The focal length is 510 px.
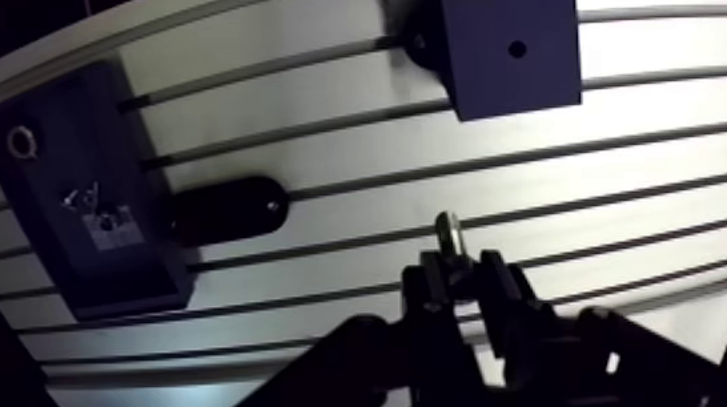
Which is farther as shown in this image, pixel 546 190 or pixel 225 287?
pixel 225 287

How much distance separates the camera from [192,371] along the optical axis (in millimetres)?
484

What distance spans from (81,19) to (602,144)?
404mm

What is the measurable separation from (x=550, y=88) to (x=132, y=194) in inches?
11.44

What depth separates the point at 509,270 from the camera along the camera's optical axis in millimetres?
158

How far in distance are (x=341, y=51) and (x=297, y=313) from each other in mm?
231

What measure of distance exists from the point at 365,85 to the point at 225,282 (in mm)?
209

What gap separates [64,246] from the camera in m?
0.40

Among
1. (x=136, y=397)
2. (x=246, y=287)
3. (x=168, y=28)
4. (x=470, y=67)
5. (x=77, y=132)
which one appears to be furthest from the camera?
(x=136, y=397)

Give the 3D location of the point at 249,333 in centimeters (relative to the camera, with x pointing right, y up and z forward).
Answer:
(-10.6, -12.0, 45.6)

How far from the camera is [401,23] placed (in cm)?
32.0

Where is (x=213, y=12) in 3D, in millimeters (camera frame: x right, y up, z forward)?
(-103, 132, 323)

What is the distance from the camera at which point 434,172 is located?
379mm

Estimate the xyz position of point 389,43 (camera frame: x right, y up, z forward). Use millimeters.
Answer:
(17, 108, 333)

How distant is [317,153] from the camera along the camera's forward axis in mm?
368

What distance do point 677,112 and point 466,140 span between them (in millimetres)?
176

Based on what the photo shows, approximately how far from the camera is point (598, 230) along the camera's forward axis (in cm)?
39.8

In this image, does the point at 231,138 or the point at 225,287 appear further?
the point at 225,287

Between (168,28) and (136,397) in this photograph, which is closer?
(168,28)

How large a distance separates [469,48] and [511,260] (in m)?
0.21

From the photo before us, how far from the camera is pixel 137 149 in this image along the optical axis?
363 millimetres

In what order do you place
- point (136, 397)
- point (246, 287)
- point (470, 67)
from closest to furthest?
point (470, 67)
point (246, 287)
point (136, 397)

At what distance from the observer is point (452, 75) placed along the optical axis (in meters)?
0.27
